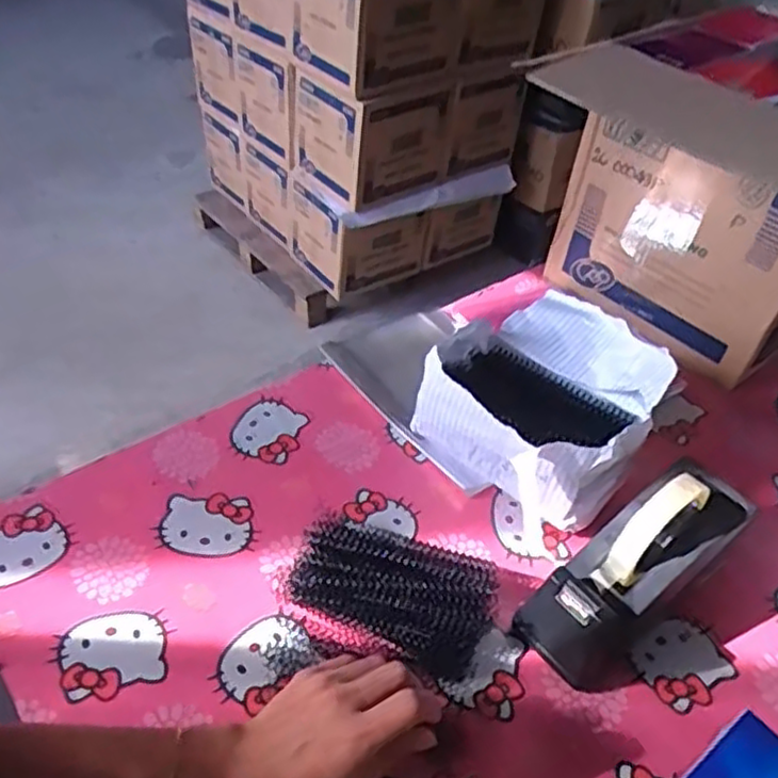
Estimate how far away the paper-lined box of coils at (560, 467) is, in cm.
69.6
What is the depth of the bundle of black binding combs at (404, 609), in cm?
60.9
